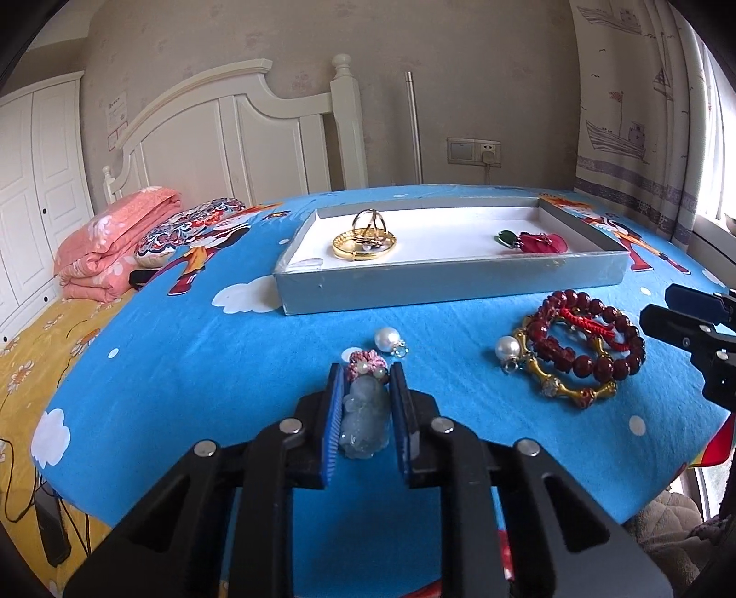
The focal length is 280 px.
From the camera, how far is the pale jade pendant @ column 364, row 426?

It's 10.5 centimeters away.

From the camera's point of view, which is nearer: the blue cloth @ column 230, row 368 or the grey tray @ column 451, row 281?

The blue cloth sits closer.

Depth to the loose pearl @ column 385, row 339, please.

Around 14.9 centimeters.

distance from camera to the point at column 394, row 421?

Roughly 9.2 centimeters from the viewpoint.

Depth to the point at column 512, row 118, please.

66.1 centimeters.

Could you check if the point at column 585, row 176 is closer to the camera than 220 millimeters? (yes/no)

No

